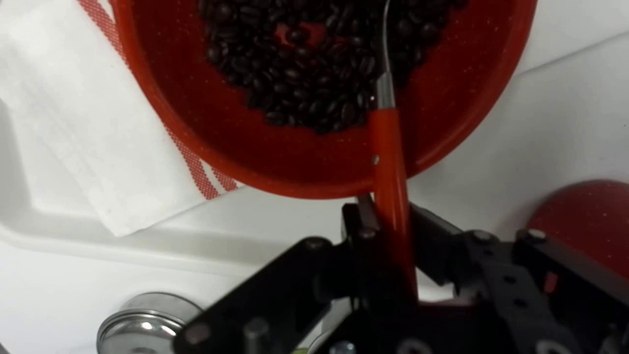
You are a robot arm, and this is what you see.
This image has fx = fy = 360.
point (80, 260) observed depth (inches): 11
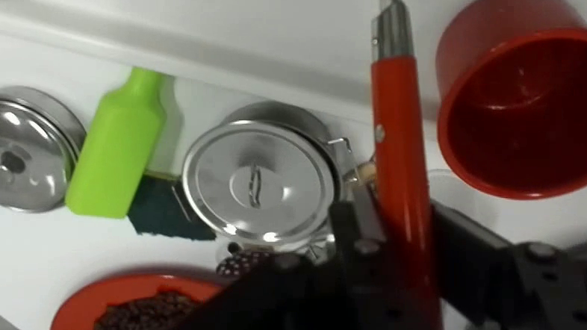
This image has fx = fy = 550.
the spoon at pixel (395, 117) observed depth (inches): 6
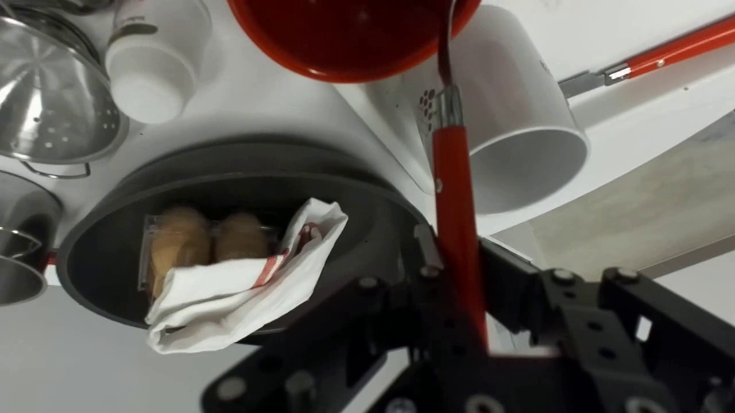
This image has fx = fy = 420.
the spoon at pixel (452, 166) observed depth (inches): 6
